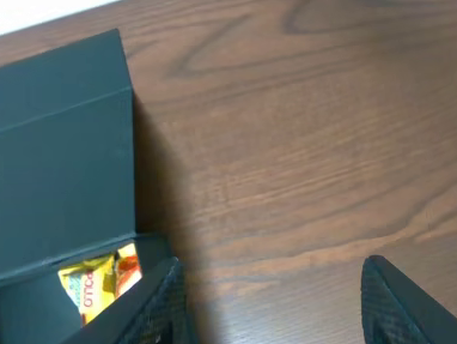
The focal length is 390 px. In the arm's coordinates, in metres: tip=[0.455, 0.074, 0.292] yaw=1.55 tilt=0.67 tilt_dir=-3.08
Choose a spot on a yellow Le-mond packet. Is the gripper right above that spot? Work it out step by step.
Yellow Le-mond packet: at (86, 277)
Where the gripper would land: (290, 252)
Offset right in the image ≈ -0.190 m
Offset up in the image ≈ -0.024 m
Image right, in the arm's axes = (cos(yaw), sin(yaw)) = (cos(1.55), sin(1.55)) = (0.021, 1.000)
Image up, in the arm's axes = (-sin(yaw), cos(yaw)) = (-1.000, 0.021)
Move = offset right × image right + offset up × image up = -0.190 × (0.021, 1.000) + (-0.024) × (-1.000, 0.021) = (0.020, -0.191) m
Goal = tip + move = (0.455, 0.074) + (0.020, -0.191) = (0.475, -0.117) m
Length of the move = √(0.020² + (-0.191)²) = 0.192 m
Lined up (within 0.02 m)? 0.192 ≥ 0.02, so no
